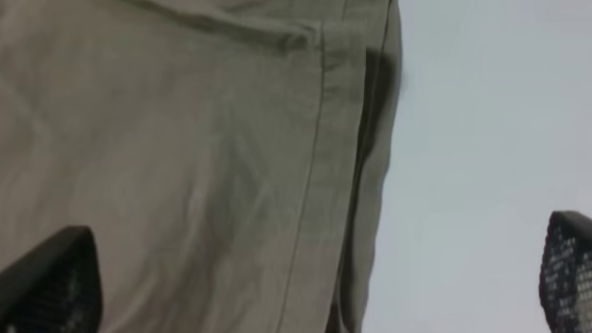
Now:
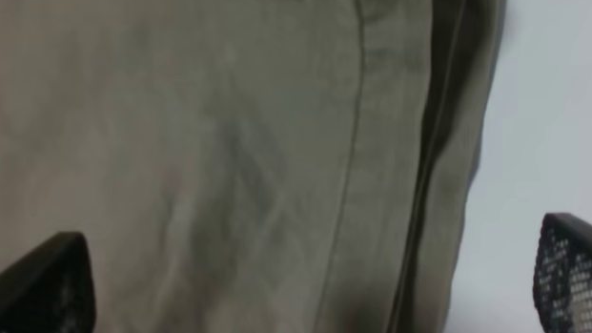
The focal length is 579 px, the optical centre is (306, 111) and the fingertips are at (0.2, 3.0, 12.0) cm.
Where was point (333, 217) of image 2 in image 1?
[301, 196]
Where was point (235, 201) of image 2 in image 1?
[234, 189]
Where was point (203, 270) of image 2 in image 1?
[213, 233]
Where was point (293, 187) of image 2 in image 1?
[273, 179]
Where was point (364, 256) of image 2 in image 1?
[321, 222]
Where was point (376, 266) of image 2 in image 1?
[329, 230]
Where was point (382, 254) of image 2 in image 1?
[333, 221]
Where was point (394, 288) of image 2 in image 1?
[340, 243]
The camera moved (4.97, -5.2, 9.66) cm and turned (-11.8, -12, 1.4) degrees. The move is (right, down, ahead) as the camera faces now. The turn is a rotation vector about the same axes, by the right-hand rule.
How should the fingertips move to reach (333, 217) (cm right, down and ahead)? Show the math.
In image 1: (301, 196)
Lens distortion: small
Corrected for the turn = (301, 196) rotated by (11.8, 12, -1.4) degrees = (424, 75)
Shift in y = 75 - 217 = -142 px
Pixels from centre = 75 - 111 = -36 px
Depth = (focal length * move down - pixels from centre * move ahead) / shift = (579 * (-5.2) - (-36) * 9.66) / (-142) = (-3010.8 - (-347.76)) / (-142) = -2663.04 / (-142) = 18.8 cm
Right of the camera = (x - centre x) * depth / focal length = (333 - 306) * 18.8 / 579 = 0.9 cm
Down from the camera = (y - centre y) * depth / focal length = (217 - 111) * 18.8 / 579 = 3.4 cm
Offset = (right, down, depth) - fingertips = (0.9, 3.4, 18.8) - (0.2, 3.0, 12.0) = (0.7, 0.4, 6.8) cm
Is that point where the fingertips would close? no
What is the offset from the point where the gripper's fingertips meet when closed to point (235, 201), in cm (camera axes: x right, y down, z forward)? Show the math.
In image 1: (234, 189)
Lens distortion: small
Corrected for the turn = (234, 189) rotated by (11.8, 12, -1.4) degrees = (357, 69)
Shift in y = 69 - 201 = -132 px
Pixels from centre = 69 - 111 = -42 px
Depth = (focal length * move down - pixels from centre * move ahead) / shift = (579 * (-5.2) - (-42) * 9.66) / (-132) = (-3010.8 - (-405.72)) / (-132) = -2605.08 / (-132) = 19.7 cm
Right of the camera = (x - centre x) * depth / focal length = (235 - 306) * 19.7 / 579 = -2.4 cm
Down from the camera = (y - centre y) * depth / focal length = (201 - 111) * 19.7 / 579 = 3.1 cm
Offset = (right, down, depth) - fingertips = (-2.4, 3.1, 19.7) - (0.2, 3.0, 12.0) = (-2.6, 0.1, 7.7) cm
Is that point where the fingertips would close? no
